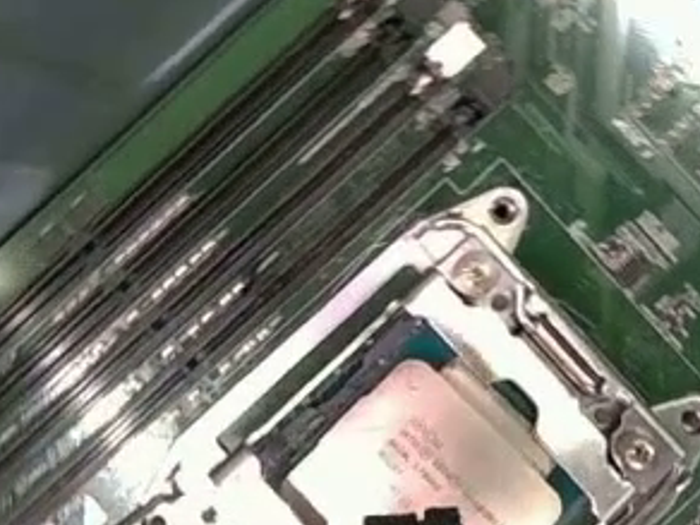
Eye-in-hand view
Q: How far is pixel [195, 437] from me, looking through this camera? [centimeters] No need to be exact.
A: Around 19 cm
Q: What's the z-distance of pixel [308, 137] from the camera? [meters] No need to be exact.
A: Around 0.19 m
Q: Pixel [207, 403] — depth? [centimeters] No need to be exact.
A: Around 19 cm
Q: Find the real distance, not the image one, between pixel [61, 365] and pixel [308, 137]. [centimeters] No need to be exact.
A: Around 7 cm
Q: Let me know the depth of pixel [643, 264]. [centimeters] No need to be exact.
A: Around 19 cm
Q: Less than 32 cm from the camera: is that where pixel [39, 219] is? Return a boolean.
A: True
